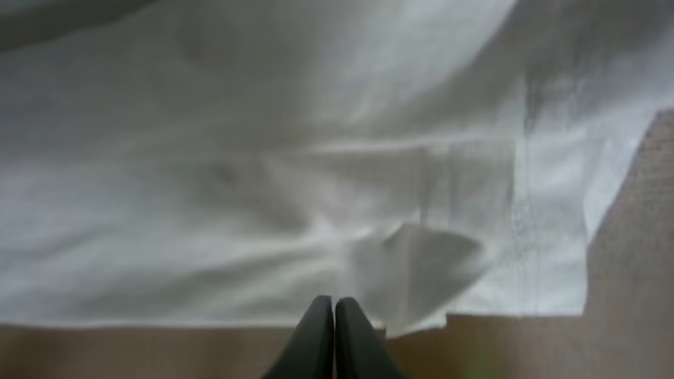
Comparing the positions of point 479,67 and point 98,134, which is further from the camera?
point 98,134

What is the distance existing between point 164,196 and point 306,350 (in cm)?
8.1

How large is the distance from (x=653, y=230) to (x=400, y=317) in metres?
0.09

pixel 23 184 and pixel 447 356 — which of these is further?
pixel 447 356

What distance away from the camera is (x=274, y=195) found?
4.38 inches

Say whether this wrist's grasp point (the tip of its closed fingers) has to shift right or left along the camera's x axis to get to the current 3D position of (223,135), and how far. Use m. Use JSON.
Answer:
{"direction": "left", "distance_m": 0.032}

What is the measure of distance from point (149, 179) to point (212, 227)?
0.03 m

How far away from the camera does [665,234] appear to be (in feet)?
0.34

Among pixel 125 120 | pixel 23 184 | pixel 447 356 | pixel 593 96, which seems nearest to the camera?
pixel 593 96

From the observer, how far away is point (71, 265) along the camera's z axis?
0.491ft

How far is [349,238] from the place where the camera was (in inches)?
4.72

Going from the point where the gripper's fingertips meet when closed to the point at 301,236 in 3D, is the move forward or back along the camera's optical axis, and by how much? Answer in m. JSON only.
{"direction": "forward", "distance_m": 0.027}

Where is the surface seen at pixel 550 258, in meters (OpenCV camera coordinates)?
(0.072, 0.024, 0.113)

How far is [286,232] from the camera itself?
12.1cm

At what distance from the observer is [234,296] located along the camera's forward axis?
14.9cm

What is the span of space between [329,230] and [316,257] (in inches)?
0.59

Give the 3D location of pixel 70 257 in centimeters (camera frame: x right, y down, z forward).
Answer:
(-11.4, 3.0, 14.6)

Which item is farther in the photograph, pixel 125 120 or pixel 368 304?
pixel 368 304

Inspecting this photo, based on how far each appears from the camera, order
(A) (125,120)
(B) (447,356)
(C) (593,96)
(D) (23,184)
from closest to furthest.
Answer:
(C) (593,96) → (A) (125,120) → (D) (23,184) → (B) (447,356)

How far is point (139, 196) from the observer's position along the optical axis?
119mm

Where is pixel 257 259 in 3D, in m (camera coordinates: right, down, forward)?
(-0.029, 0.028, 0.132)

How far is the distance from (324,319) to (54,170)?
0.353ft

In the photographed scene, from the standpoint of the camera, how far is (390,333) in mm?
152

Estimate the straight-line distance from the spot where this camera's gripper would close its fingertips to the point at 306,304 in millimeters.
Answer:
55

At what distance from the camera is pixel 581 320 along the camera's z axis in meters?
0.13

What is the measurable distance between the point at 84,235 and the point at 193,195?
0.06m

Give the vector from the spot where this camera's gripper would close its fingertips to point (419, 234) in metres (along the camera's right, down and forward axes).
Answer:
(0.029, -0.019, 0.020)
